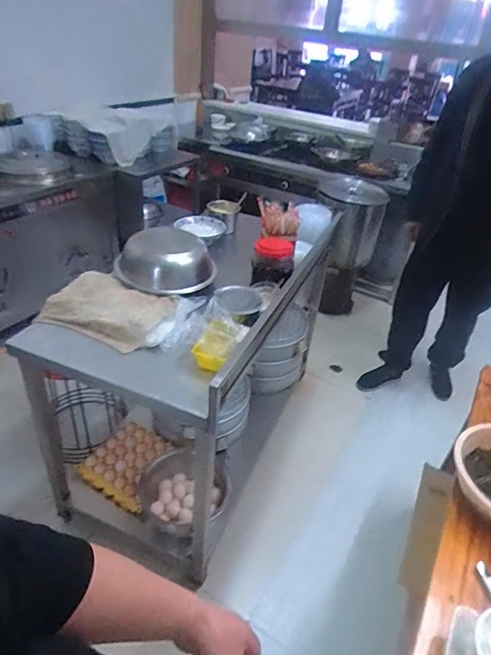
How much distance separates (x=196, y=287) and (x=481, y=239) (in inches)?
53.37

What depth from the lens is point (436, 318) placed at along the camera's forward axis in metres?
2.276

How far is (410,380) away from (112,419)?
1.514 meters

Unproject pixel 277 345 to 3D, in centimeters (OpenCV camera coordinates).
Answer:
(13.9, 7.7, 194.0)

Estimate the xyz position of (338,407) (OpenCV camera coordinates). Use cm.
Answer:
(47.6, 41.0, 230.7)

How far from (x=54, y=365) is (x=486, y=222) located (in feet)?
5.885

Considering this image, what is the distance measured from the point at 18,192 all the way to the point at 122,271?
1033mm

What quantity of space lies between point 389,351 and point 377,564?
1131 mm

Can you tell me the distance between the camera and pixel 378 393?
7.711 feet

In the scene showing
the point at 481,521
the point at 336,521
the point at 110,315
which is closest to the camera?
the point at 481,521

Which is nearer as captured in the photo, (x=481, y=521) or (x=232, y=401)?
(x=481, y=521)

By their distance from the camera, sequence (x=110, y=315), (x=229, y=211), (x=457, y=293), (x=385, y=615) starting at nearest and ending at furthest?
(x=110, y=315) < (x=385, y=615) < (x=229, y=211) < (x=457, y=293)

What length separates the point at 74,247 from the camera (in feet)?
8.775

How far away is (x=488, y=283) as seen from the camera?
2046 mm

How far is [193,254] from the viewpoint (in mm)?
1391

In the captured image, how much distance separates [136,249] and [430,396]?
65.26 inches

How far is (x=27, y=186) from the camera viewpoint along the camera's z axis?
2.136m

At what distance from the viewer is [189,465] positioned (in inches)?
58.77

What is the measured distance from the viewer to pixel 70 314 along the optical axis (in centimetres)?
123.1

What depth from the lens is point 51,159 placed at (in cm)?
234.9

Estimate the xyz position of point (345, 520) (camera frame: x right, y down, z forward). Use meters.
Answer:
(0.372, 0.720, 1.677)

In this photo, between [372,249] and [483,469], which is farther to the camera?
[372,249]
